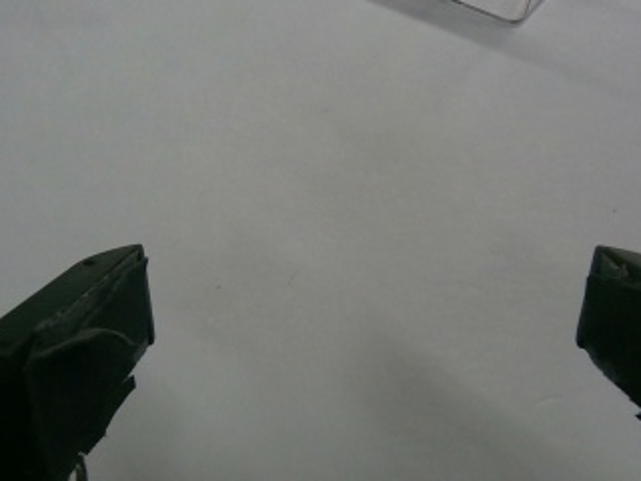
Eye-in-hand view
From this vantage point, how far off is the spot at pixel (67, 43)? I need it in cm.
24.4
Would the spot at pixel (233, 369) be more than 7 centimetres from the camera in this shot? Yes or no?
Yes
Nearer to camera: the spot at pixel (307, 41), or the spot at pixel (3, 243)?
spot at pixel (3, 243)
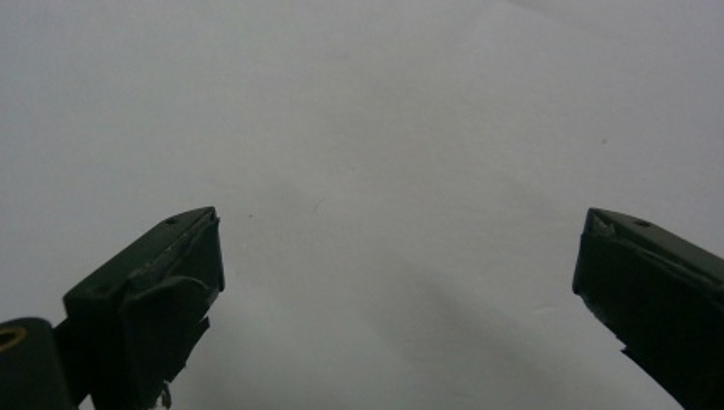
From this vantage point, how far off is the spot at pixel (463, 217)? I need it in cm.
15.2
Would the spot at pixel (572, 113) be more than 10 centimetres from the camera in this shot? Yes or no?
Yes
Nearer to camera: the spot at pixel (82, 70), or the spot at pixel (620, 298)?
spot at pixel (620, 298)
